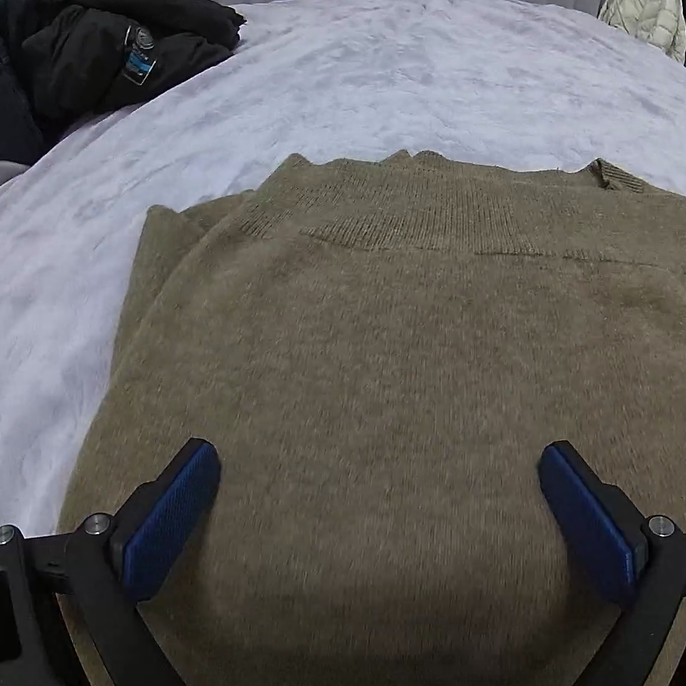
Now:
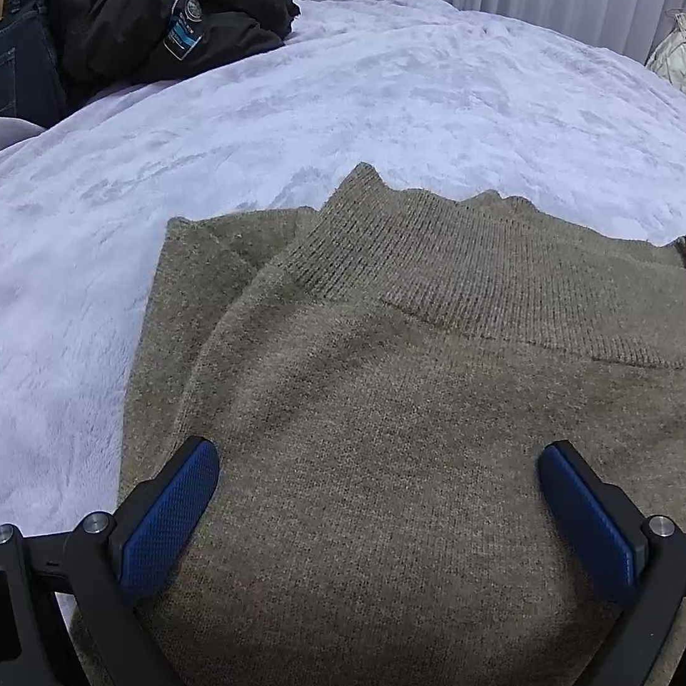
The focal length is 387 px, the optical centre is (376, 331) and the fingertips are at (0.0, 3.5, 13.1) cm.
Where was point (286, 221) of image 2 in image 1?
[233, 202]
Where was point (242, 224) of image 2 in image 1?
[202, 211]
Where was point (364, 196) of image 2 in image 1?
[292, 173]
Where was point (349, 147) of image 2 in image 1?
[285, 138]
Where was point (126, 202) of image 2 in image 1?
[110, 213]
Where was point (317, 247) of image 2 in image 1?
[255, 208]
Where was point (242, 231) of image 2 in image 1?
[203, 214]
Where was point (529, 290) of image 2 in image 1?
[424, 215]
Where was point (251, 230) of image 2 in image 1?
[208, 213]
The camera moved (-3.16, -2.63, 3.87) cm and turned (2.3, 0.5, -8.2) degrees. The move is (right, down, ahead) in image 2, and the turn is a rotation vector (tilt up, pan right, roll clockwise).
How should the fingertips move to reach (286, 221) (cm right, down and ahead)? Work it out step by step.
Same point in image 1: (233, 202)
Lens distortion: too large to triangulate
Estimated depth ≈ 15.4 cm
Right of the camera ≈ -3.8 cm
Down from the camera ≈ -4.6 cm
Offset = (right, down, depth) - fingertips = (-3.8, -4.6, 15.4) - (0.0, 3.5, 13.1) = (-3.8, -8.1, 2.3) cm
Would the fingertips close on that exact spot? no
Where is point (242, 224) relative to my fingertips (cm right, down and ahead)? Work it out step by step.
Same point in image 1: (202, 211)
Lens distortion: too large to triangulate
Estimated depth ≈ 15.0 cm
Right of the camera ≈ -5.6 cm
Down from the camera ≈ -4.5 cm
Offset = (right, down, depth) - fingertips = (-5.6, -4.5, 15.0) - (0.0, 3.5, 13.1) = (-5.6, -8.0, 1.9) cm
Would the fingertips close on that exact spot? no
